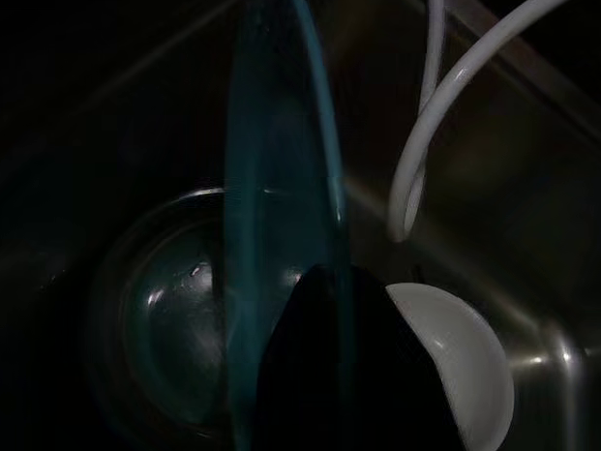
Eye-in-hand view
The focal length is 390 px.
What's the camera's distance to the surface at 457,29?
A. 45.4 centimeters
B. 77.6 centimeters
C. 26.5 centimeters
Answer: C.
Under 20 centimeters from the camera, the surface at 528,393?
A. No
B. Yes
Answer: A.
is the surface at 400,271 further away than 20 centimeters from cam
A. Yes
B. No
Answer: A.
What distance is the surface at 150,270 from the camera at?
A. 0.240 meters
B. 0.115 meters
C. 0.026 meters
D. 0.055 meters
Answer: A.
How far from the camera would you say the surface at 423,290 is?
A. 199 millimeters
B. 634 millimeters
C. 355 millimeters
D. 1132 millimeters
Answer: C.
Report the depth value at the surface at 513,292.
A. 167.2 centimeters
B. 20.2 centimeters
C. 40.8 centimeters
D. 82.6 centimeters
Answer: C.
